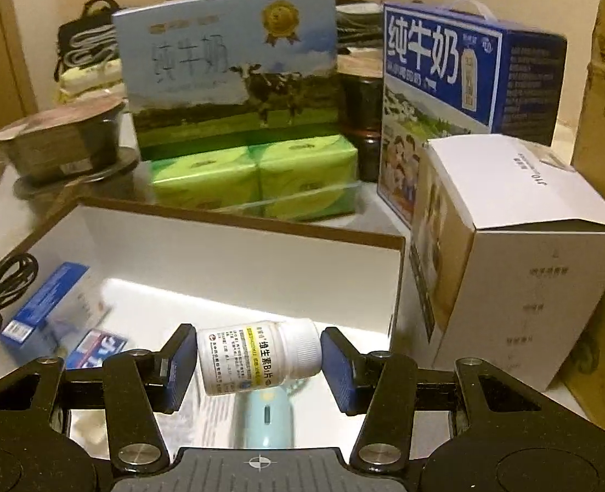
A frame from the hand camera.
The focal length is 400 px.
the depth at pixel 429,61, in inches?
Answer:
Roughly 15.6 in from the viewpoint.
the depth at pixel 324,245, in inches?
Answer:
Roughly 13.6 in from the viewpoint.
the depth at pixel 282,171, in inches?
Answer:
Roughly 19.6 in from the viewpoint.
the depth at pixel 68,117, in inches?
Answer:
Roughly 18.9 in from the viewpoint.
